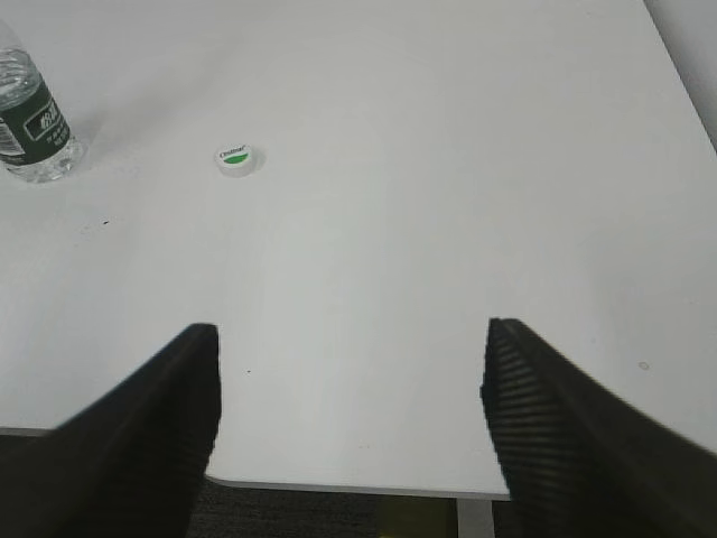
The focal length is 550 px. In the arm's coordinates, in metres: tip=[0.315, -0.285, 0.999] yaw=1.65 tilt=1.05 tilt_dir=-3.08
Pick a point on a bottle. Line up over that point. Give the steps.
Bottle: pixel (40, 150)
Spot straight below the gripper: (336, 537)
Offset right in the picture ≈ -0.227 m
Offset up in the picture ≈ 0.262 m
Picture right, in the arm's axes = (cos(yaw), sin(yaw)) = (cos(1.65), sin(1.65)) = (-0.079, 0.997)
Picture up, in the arm's axes = (-sin(yaw), cos(yaw)) = (-0.997, -0.079)
Move = offset right · picture right + offset up · picture up = -0.227 · (-0.079, 0.997) + 0.262 · (-0.997, -0.079) = (-0.243, -0.247) m
New position = tip + move = (0.315, -0.285) + (-0.243, -0.247) = (0.072, -0.532) m
Distance to move = √((-0.243)² + (-0.247)²) = 0.346 m
Lined up before moving (within 0.02 m)? 0.346 ≥ 0.02, so no
